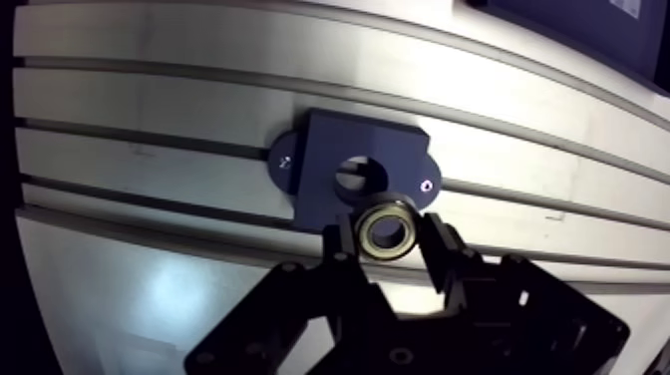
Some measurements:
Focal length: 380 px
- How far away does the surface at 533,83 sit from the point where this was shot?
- Maybe 23.6 centimetres.
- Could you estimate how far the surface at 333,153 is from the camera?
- I'd say 23.1 centimetres.
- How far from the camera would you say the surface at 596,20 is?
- Approximately 20.9 centimetres.
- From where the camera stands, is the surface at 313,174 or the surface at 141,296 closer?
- It looks like the surface at 313,174 is nearer.
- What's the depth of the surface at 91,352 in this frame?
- Close to 31.9 centimetres.
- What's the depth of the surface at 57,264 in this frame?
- Maybe 27.5 centimetres.
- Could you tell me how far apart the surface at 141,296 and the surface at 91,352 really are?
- Roughly 12.2 centimetres in a straight line.
